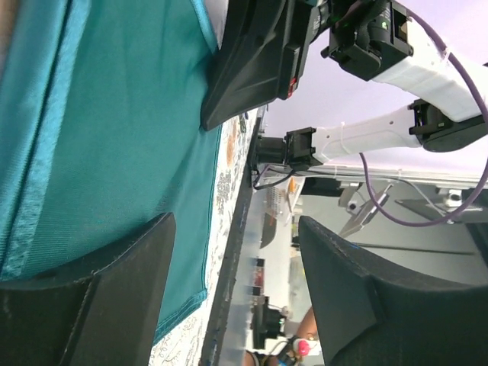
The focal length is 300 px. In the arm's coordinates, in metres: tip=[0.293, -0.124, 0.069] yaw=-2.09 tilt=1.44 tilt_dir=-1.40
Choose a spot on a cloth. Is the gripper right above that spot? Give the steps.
Cloth: at (105, 149)
Going straight down, the gripper lands at: (134, 215)
Error right in the image ≈ -0.022 m
Error up in the image ≈ 0.037 m
Image right, in the arm's axes = (cos(yaw), sin(yaw)) = (cos(-2.09), sin(-2.09)) = (-0.496, -0.868)
Image up, in the arm's axes = (-sin(yaw), cos(yaw)) = (0.868, -0.496)
Move = error right * image right + error up * image up = -0.022 * (-0.496, -0.868) + 0.037 * (0.868, -0.496) = (0.043, 0.001) m
Goal = tip + move = (0.293, -0.124) + (0.043, 0.001) = (0.336, -0.123) m
Length of the move = sqrt(0.043^2 + 0.001^2) = 0.043 m
Lined up (within 0.02 m)? 0.043 >= 0.02, so no
